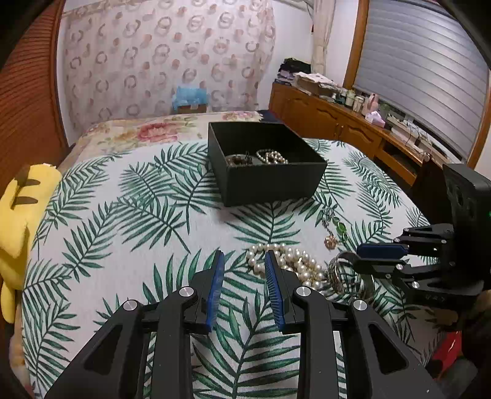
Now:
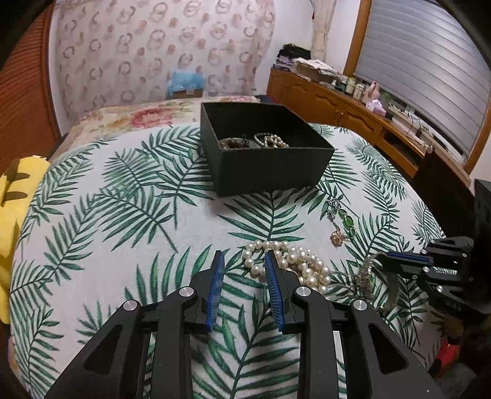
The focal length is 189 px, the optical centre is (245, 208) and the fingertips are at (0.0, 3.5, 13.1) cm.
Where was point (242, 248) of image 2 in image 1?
[246, 250]
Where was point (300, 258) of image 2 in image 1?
[296, 257]
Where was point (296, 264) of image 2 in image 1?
[292, 262]
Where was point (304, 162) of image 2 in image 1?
[301, 176]
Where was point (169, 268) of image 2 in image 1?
[183, 267]
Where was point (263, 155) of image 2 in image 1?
[264, 170]
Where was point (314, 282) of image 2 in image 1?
[307, 277]
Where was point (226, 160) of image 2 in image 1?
[232, 175]
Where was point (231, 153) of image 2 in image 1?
[236, 169]
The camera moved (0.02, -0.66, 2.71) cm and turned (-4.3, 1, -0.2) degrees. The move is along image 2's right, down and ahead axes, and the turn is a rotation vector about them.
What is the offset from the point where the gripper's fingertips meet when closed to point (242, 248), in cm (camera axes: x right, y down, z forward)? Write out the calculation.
Match in image 1: (246, 250)
Lens distortion: small
Corrected for the turn = (246, 250) rotated by (4.3, -1, 0.2) degrees = (243, 235)
Shift in y = 235 − 248 = -13 px
Pixels from centre = 235 − 208 = 27 px
Depth = (focal length × move down − pixels from centre × move ahead) ÷ shift = (189 × (-0.66) − 27 × 2.71) ÷ (-13) = (-124.74 − 73.17) ÷ (-13) = -197.91 ÷ (-13) = 15.2 cm
Right of the camera = (x − centre x) × depth ÷ focal length = (242 − 245) × 15.2 ÷ 189 = -0.2 cm
Down from the camera = (y − centre y) × depth ÷ focal length = (248 − 208) × 15.2 ÷ 189 = 3.2 cm
From the fingertips = (right, down, depth) − fingertips = (-0.2, 3.2, 15.2) − (0.0, 3.5, 13.1) = (-0.2, -0.3, 2.1) cm
Would the fingertips close on that exact spot? no
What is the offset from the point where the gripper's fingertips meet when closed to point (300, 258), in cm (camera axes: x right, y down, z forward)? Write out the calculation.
Match in image 1: (296, 257)
Lens distortion: small
Corrected for the turn = (296, 257) rotated by (4.3, -1, 0.2) degrees = (292, 242)
Shift in y = 242 − 258 = -16 px
Pixels from centre = 242 − 208 = 34 px
Depth = (focal length × move down − pixels from centre × move ahead) ÷ shift = (189 × (-0.66) − 34 × 2.71) ÷ (-16) = (-124.74 − 92.14) ÷ (-16) = -216.88 ÷ (-16) = 13.6 cm
Right of the camera ≈ 4.2 cm
Down from the camera ≈ 3.8 cm
From the fingertips = (right, down, depth) − fingertips = (4.2, 3.8, 13.6) − (0.0, 3.5, 13.1) = (4.2, 0.3, 0.5) cm
Would the fingertips close on that exact spot? maybe
